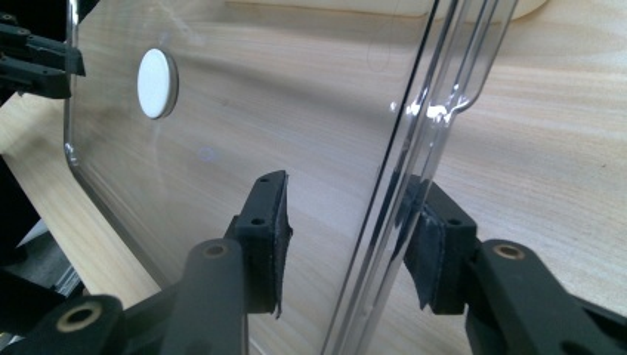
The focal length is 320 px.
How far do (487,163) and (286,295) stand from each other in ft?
0.351

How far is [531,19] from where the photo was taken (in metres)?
0.164

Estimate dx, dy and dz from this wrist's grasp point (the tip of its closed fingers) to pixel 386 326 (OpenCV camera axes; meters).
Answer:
(0.020, 0.051, 0.011)

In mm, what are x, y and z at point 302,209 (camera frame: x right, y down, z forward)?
(-5, 17, 166)

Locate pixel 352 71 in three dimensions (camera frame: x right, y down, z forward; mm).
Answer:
(24, -65, 198)

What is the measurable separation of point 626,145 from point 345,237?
0.377ft

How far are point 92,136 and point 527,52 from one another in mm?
345

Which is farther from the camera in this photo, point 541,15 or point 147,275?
point 147,275

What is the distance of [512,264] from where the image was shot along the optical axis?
0.063 metres

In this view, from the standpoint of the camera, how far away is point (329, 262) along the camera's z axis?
0.481ft

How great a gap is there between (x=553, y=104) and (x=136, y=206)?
248mm

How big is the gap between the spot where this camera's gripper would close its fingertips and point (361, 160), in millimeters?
57

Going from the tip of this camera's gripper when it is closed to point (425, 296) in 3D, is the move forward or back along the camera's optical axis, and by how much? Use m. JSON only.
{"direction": "back", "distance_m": 0.033}

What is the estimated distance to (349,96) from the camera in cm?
19.0

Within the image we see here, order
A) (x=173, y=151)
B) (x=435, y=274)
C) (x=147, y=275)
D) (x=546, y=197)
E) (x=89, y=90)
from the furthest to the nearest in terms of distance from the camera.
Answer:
(x=89, y=90) > (x=173, y=151) > (x=147, y=275) > (x=546, y=197) > (x=435, y=274)

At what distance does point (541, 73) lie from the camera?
149 millimetres

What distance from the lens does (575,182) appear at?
122mm

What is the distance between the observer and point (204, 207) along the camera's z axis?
19.4 cm

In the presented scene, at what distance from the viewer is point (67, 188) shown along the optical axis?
27.3cm

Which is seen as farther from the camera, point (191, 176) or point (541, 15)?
point (191, 176)

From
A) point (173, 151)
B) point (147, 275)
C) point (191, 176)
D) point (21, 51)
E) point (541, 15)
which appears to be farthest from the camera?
point (21, 51)

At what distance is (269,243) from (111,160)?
0.819 feet

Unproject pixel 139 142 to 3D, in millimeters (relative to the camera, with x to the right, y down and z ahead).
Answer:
(-140, -28, 259)

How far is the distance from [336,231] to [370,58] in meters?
0.111

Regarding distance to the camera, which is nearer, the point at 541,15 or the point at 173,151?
the point at 541,15

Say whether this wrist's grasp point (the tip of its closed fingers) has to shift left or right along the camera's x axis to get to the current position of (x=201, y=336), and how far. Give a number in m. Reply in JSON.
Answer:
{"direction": "left", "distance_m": 0.025}

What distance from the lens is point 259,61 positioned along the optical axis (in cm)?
24.3
